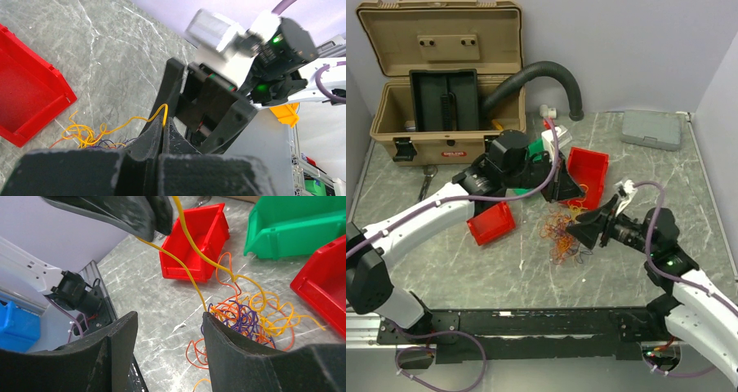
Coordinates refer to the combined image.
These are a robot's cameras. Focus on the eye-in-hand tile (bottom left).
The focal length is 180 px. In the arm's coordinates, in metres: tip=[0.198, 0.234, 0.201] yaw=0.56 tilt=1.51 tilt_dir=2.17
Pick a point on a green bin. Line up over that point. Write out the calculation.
Green bin: pixel (294, 228)
Going straight down, the gripper lands at: (229, 366)
Offset right in the picture: about 0.151 m
Offset up in the picture: about 0.170 m
Picture right, in the arm's axes = (cos(yaw), sin(yaw)) = (cos(0.56), sin(0.56)) = (0.847, 0.531)
Picture up, in the arm's axes = (-sin(yaw), cos(yaw)) = (-0.531, 0.847)
Move = offset right * picture right + offset up * picture up = 0.151 * (0.847, 0.531) + 0.170 * (-0.531, 0.847) = (0.038, 0.224) m
New position = tip + move = (0.198, 0.234) + (0.038, 0.224) = (0.236, 0.458) m
Length of the move = sqrt(0.038^2 + 0.224^2) = 0.227 m
Lined up before the move (within 0.02 m)? 0.227 >= 0.02, so no
